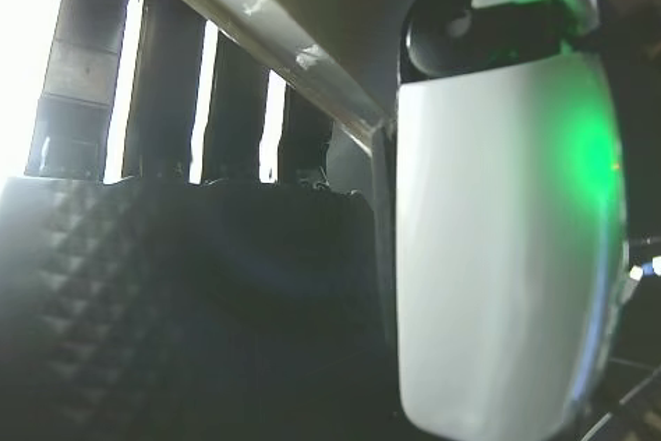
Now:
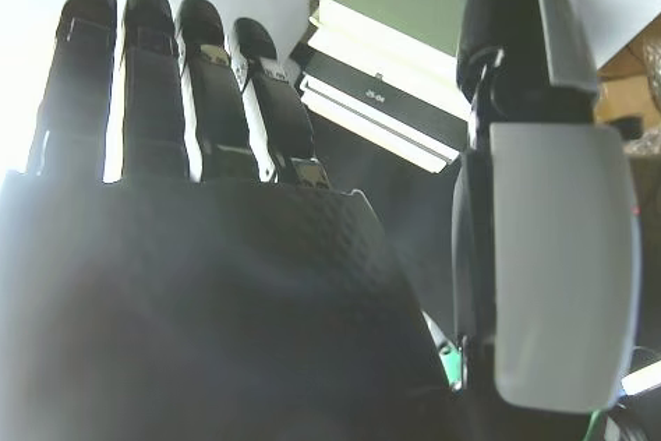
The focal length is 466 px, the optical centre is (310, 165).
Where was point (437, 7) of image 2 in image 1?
out of view
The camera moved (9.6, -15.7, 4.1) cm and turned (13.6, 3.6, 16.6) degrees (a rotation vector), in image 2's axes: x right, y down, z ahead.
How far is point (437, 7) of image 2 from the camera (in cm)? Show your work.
Match in image 1: out of view, so can't triangulate
Estimated depth ≈ 37.9 cm
